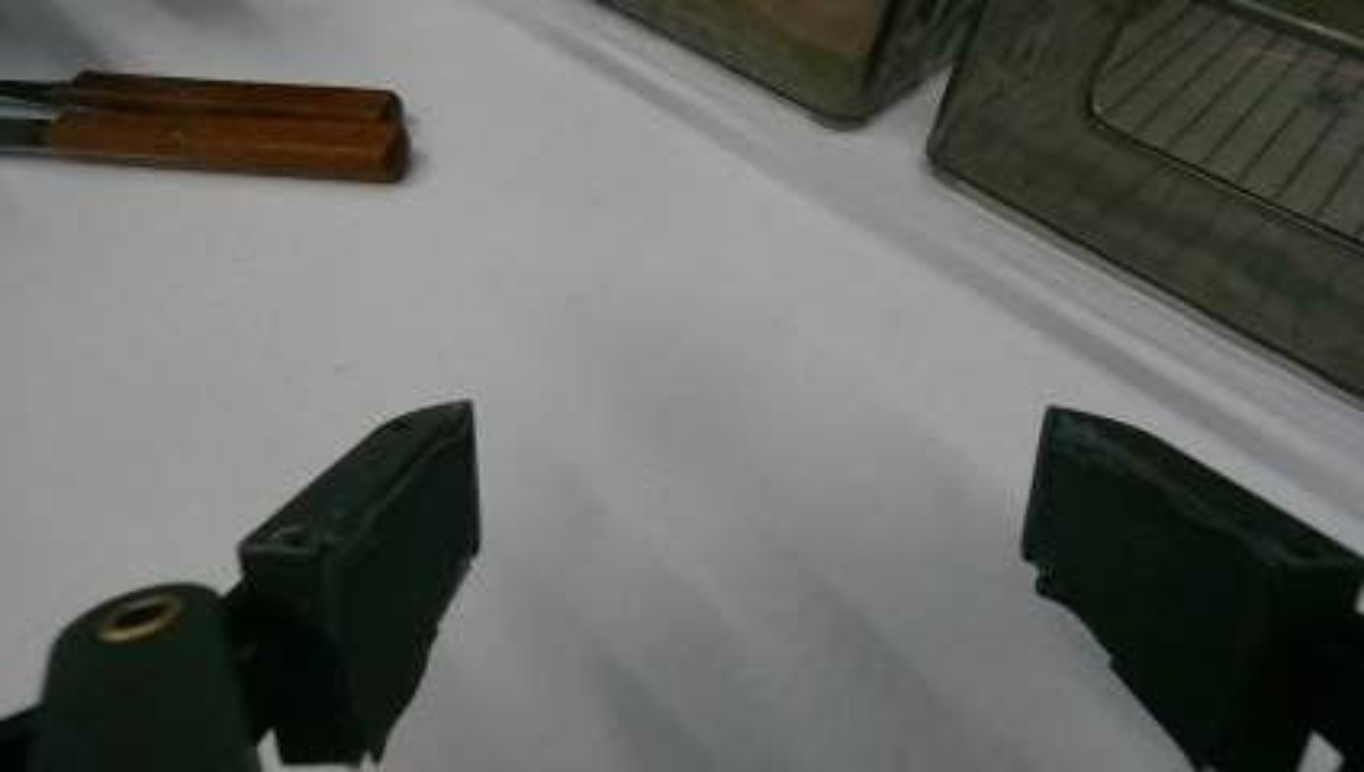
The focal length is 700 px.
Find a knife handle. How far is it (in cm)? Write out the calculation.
Pixel: (120, 91)
Endpoints: (59, 88), (400, 109)
Size in pixels = √((400 − 59)² + (109 − 88)²) = 342 px
Actual size ≈ 9.8 cm
Depth = focal length × actual size / size in pixels = 700 × 9.8 / 342 = 20.1 cm
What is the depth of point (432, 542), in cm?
7.8
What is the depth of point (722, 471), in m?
0.14
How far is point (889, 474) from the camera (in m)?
0.14
